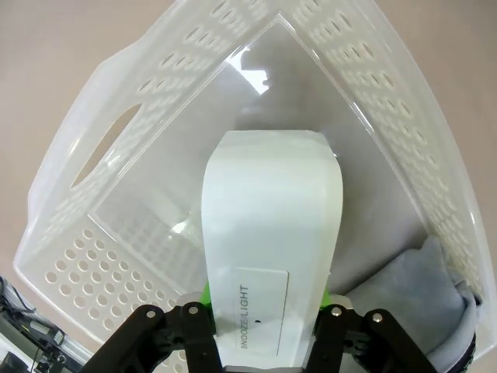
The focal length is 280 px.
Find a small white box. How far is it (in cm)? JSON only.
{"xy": [272, 232], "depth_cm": 8.7}
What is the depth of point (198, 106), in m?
0.151
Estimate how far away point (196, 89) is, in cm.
14.5
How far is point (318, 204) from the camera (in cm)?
8.3
